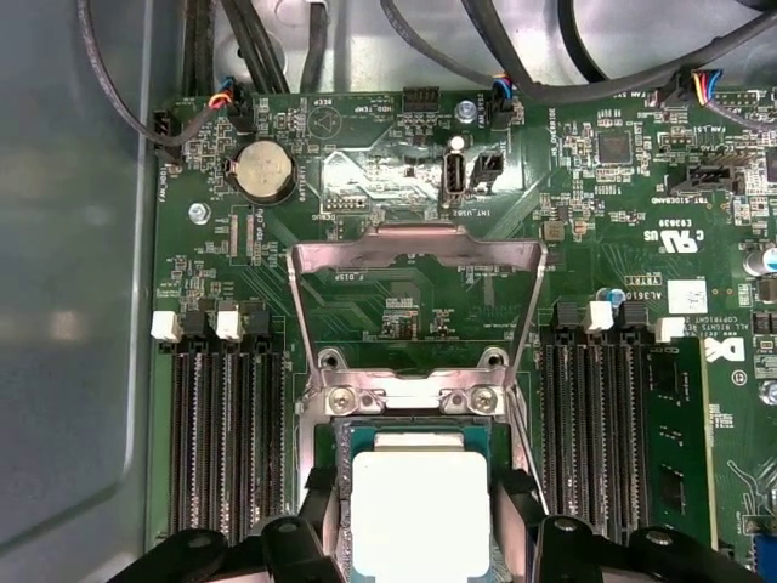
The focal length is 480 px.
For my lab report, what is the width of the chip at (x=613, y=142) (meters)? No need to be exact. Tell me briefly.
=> 0.01 m, roughly.
